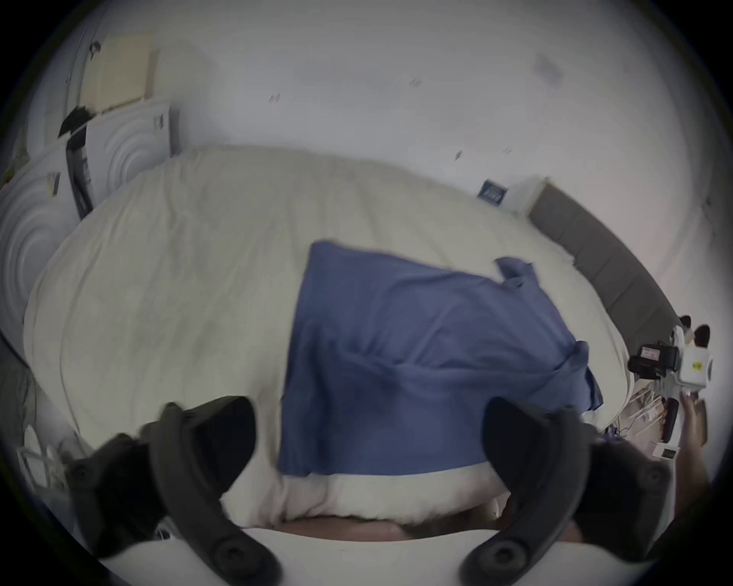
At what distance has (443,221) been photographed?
61.8cm

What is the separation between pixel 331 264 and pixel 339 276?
2.7cm

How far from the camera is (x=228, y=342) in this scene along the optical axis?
0.223 metres

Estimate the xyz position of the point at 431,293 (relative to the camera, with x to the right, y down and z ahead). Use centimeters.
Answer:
(11.2, 0.0, 36.7)

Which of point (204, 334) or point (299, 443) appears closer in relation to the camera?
point (299, 443)

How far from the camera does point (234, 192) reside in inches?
17.12

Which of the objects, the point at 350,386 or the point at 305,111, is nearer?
the point at 350,386

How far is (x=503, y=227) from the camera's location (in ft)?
2.702

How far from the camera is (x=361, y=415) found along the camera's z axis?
0.212 m

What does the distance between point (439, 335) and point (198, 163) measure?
0.919 meters

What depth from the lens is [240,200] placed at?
415mm

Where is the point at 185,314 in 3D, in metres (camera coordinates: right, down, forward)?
(-0.240, 0.028, 0.222)

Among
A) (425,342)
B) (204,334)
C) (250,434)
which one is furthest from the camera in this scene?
(425,342)

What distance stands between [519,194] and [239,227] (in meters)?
1.483

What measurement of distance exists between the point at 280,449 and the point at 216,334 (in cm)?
15.3

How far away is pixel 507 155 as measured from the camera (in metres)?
0.902

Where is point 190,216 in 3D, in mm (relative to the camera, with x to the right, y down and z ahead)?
(-371, -163, 341)

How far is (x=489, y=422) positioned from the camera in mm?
78

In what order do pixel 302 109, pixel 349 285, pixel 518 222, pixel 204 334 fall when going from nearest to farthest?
pixel 204 334
pixel 349 285
pixel 302 109
pixel 518 222

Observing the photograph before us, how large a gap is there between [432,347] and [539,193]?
1368 millimetres

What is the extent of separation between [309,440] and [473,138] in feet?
4.374

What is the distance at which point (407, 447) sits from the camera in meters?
0.202

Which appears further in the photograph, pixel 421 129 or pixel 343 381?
pixel 421 129
